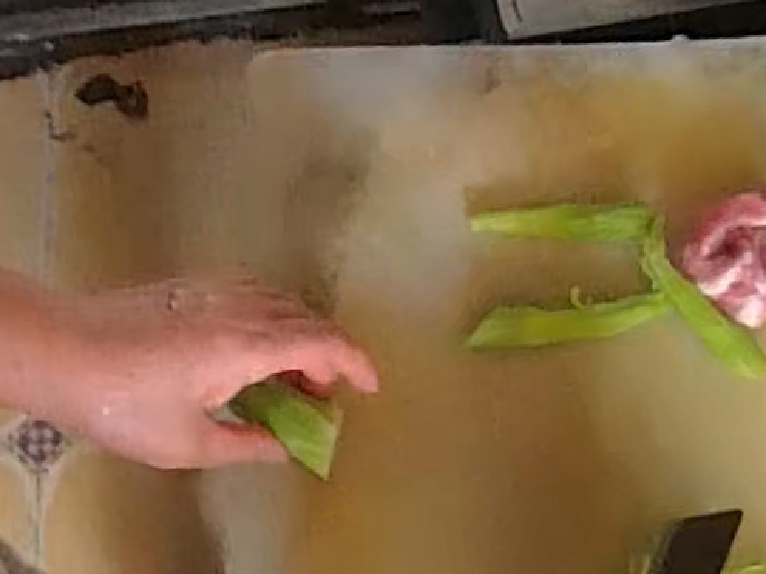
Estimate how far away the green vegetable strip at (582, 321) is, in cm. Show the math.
Endpoints: (472, 330), (669, 312)
Actual span ≈ 9.9 cm
Span in pixels = √((669 - 472)² + (330 - 312)²) = 198 px
Focal length ≈ 960 px
Depth = focal length · actual span / span in pixels = 960 · 9.9 / 198 = 48.0 cm
